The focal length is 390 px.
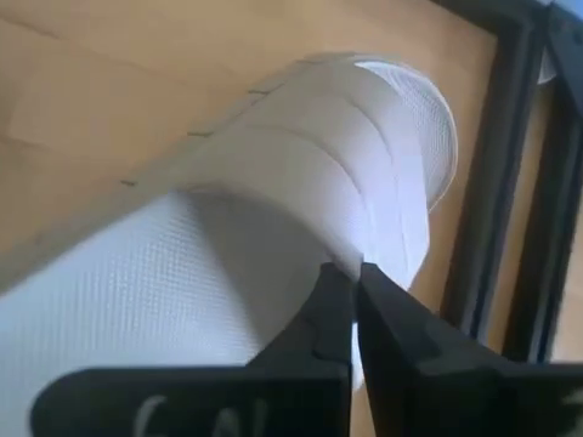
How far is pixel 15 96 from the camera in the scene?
176mm

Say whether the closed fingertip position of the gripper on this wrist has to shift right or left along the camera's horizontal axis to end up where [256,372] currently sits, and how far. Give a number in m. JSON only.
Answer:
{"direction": "left", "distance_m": 0.022}

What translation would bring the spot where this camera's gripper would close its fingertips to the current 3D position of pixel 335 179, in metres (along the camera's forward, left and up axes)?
(0.012, 0.005, 0.030)

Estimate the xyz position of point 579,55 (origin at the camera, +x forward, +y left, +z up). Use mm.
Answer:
(236, -183, 104)

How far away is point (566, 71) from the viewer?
0.231 metres

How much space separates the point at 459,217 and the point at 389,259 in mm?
114

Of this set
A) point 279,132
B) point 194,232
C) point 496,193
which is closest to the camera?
point 279,132

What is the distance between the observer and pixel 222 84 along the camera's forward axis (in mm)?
199

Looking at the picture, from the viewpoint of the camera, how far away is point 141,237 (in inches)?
6.57

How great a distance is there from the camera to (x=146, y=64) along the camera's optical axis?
0.622ft

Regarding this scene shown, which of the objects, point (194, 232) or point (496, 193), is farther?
point (496, 193)

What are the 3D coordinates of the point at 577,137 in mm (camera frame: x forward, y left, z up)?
(240, -185, 52)

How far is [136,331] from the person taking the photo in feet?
0.579

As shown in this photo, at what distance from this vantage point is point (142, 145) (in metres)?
0.189

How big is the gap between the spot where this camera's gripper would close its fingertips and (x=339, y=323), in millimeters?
42

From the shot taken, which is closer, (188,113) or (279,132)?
(279,132)

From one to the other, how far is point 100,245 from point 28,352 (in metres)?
0.054

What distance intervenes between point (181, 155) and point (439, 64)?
6.29 inches

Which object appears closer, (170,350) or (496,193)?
(170,350)

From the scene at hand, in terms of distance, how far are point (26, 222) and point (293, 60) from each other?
146mm

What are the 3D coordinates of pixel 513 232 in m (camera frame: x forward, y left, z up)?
(0.242, -0.141, -0.009)

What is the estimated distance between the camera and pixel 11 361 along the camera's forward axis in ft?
0.559

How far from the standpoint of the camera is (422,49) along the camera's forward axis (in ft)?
0.752

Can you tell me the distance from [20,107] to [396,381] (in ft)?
0.614

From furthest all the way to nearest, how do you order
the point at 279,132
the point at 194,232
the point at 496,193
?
1. the point at 496,193
2. the point at 194,232
3. the point at 279,132

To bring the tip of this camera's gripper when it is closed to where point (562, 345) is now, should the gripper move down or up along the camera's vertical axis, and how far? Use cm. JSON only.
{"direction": "down", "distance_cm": 6.7}

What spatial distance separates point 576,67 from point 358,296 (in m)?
0.248
